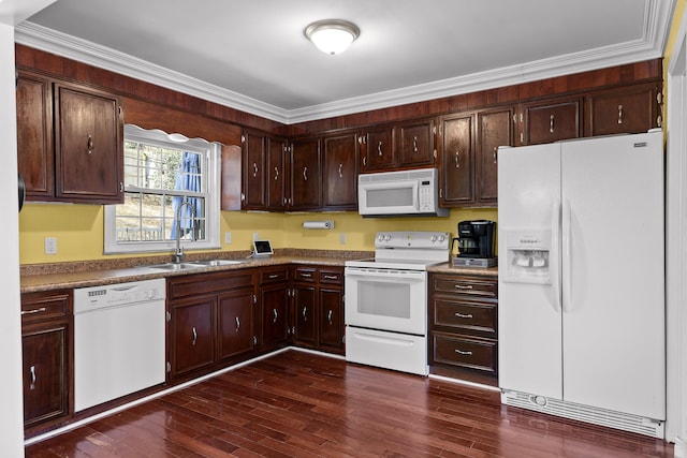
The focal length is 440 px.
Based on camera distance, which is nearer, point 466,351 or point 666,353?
point 666,353

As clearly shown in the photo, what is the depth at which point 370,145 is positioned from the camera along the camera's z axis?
4301 millimetres

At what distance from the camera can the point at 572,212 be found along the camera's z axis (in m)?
2.81

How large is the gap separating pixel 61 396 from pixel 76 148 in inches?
62.6

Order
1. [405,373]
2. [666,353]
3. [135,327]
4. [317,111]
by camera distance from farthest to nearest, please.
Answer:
[317,111]
[405,373]
[135,327]
[666,353]

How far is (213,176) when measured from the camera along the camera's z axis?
173 inches

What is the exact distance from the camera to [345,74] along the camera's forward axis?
3.70m

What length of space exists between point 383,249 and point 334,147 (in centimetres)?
115

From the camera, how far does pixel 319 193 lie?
4.62m

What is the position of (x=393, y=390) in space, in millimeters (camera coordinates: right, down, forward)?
(374, 1213, 3326)

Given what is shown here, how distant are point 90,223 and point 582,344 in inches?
140

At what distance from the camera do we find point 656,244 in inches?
102

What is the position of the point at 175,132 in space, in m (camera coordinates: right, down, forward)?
(-1.40, -0.80, 3.69)

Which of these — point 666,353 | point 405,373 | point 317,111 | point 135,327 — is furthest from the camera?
point 317,111

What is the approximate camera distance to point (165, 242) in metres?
3.98

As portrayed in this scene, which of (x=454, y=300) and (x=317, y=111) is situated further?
(x=317, y=111)

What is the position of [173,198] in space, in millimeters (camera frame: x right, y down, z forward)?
(-1573, -278, 4109)

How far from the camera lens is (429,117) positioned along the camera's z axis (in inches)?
157

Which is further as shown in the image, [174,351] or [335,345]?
[335,345]

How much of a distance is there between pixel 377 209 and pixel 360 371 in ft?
4.78

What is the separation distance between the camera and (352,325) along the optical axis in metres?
3.99

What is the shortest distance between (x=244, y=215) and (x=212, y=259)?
0.66 m

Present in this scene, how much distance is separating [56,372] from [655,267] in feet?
11.7
